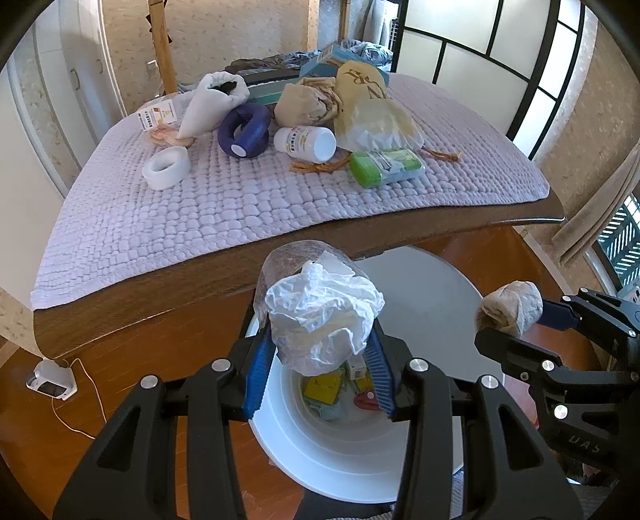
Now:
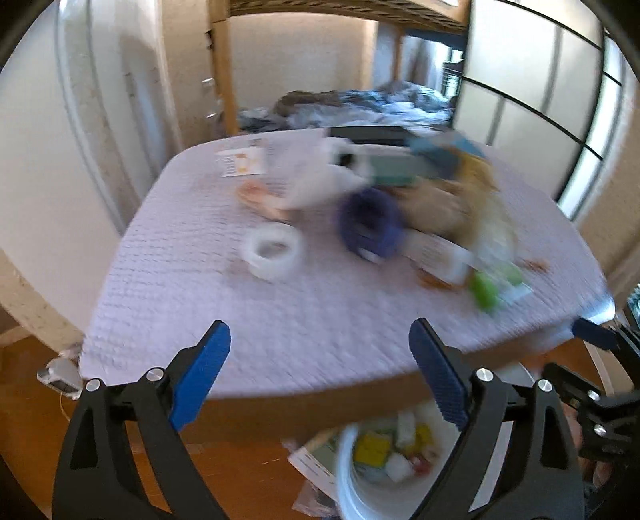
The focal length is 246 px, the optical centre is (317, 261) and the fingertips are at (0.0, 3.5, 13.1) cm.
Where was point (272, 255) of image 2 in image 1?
[166, 172]
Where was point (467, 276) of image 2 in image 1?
[343, 159]
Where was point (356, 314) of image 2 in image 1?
[223, 198]
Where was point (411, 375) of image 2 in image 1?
[268, 239]
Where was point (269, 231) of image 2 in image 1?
[164, 153]
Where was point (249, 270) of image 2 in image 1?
[148, 186]
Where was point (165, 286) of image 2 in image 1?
[91, 217]
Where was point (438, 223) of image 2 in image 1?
[299, 113]
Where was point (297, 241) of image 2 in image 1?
[182, 154]
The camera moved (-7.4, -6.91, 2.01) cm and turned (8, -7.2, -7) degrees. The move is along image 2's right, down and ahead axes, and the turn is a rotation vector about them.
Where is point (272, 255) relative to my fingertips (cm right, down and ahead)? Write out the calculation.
In image 1: (166, 172)
Lens distortion: too large to triangulate
Depth ≈ 20.8 cm
Right of the camera = (x - centre x) * depth / focal length = (272 - 317) * 20.8 / 246 = -3.8 cm
Down from the camera = (y - centre y) * depth / focal length = (255 - 261) * 20.8 / 246 = -0.5 cm
From the fingertips = (right, down, depth) - fingertips = (-3.8, -0.5, 20.8) - (0.0, 3.5, 13.1) = (-3.8, -4.0, 7.7) cm
Between the fingers? no
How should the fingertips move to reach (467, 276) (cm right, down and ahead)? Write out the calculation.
In image 1: (343, 159)
Lens distortion: too large to triangulate
Depth ≈ 19.0 cm
Right of the camera ≈ 13.4 cm
Down from the camera ≈ 1.4 cm
From the fingertips = (right, down, depth) - fingertips = (13.4, 1.4, 19.0) - (0.0, 3.5, 13.1) = (13.4, -2.1, 5.9) cm
Between the fingers? no
